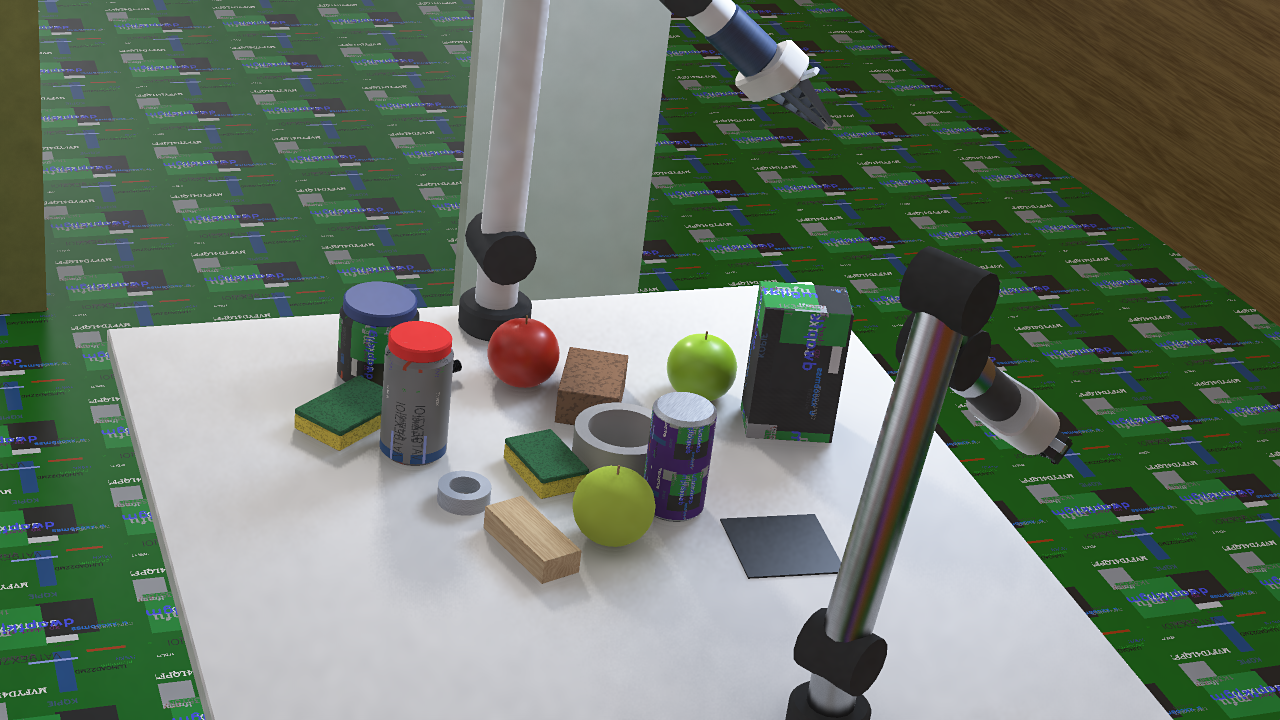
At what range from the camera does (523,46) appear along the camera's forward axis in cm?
240.2

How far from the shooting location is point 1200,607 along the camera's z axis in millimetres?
3859

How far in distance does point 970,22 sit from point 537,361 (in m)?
3.545

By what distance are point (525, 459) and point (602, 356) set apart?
8.58 inches

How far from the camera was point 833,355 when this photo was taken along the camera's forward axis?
7.852 ft

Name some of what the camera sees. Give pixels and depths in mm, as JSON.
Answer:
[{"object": "block", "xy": [532, 539], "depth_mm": 2177}]

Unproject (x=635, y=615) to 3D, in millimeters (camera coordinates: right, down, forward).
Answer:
(-4, 247, 2132)

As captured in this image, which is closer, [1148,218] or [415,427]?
[415,427]

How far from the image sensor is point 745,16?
2543 mm

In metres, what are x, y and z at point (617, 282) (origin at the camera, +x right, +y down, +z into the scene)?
(-0.044, -0.150, 4.278)

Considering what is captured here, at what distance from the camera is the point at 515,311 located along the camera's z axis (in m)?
2.562

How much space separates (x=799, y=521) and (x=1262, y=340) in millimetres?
2747

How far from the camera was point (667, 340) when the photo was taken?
2.614 meters

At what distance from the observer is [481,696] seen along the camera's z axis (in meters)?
1.999

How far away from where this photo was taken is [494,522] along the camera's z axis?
2211mm

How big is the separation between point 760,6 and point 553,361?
12.904 ft

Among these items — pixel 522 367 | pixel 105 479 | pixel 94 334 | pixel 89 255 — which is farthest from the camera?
pixel 89 255

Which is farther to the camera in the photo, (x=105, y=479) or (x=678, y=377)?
(x=105, y=479)
